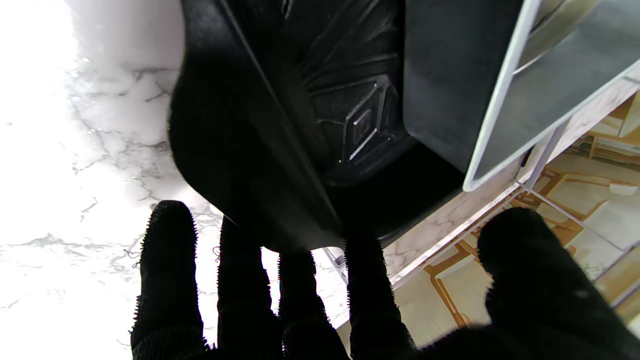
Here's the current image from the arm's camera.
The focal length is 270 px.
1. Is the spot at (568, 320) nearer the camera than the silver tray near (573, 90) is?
yes
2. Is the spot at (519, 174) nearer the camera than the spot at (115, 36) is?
no
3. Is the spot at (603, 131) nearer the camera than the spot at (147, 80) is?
no
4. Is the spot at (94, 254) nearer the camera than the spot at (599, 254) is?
yes
